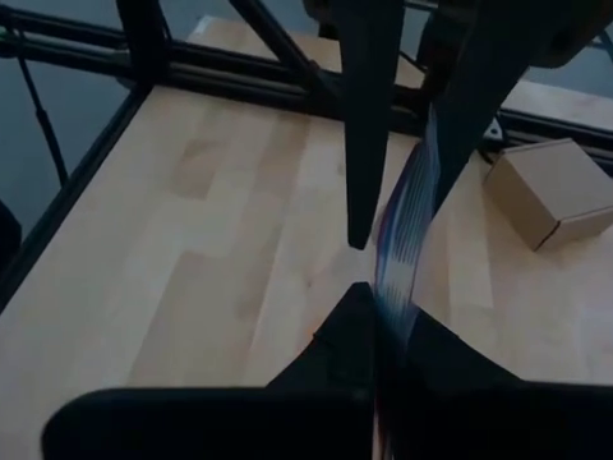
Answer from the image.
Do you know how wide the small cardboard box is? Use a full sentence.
Width-wise, the small cardboard box comes in at 12 cm.
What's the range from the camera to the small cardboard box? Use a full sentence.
From the viewpoint of this photo, the small cardboard box is 42 cm away.
